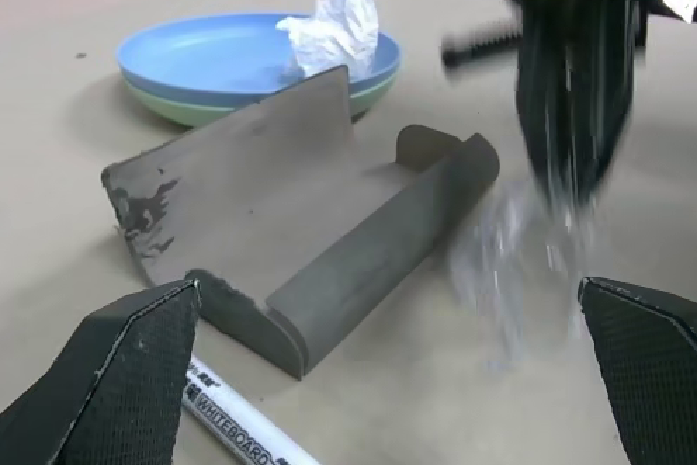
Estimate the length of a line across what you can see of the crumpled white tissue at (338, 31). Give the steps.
Actual size ≈ 5.8 cm
Endpoints: (295, 55), (375, 12)
Apparent size = sqrt((375 - 295)^2 + (55 - 12)^2) = 91 px
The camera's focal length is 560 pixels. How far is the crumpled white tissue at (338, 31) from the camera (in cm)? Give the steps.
Depth = focal length * actual size / apparent size = 560 * 5.8 / 91 = 35.7 cm
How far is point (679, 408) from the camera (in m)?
0.07
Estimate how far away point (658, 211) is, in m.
0.27
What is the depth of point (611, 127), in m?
0.17
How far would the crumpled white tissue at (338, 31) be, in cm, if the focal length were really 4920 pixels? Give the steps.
Depth = focal length * actual size / apparent size = 4920 * 5.8 / 91 = 313.6 cm
